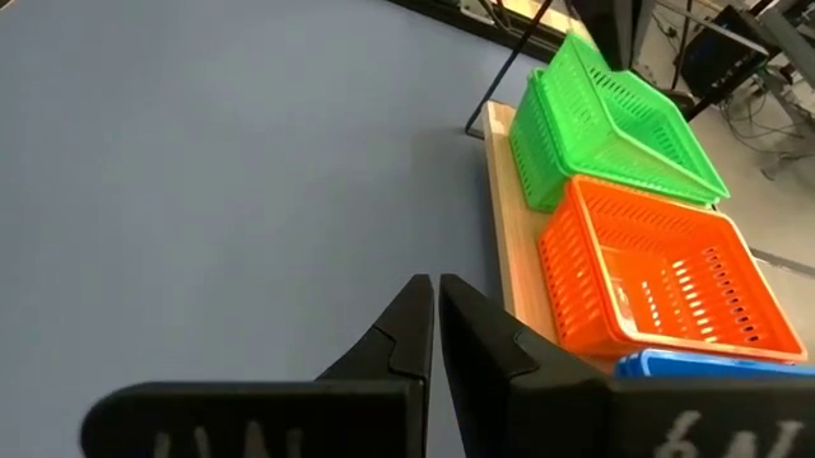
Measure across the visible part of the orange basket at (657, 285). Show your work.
Actual size: about 15.0 cm
Edges: (542, 264), (757, 270)
Size in pixels = sqrt((757 - 542)^2 + (270 - 264)^2) = 215 px
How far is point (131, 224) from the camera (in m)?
0.263
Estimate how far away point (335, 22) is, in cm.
46.5
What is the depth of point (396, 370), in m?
0.065
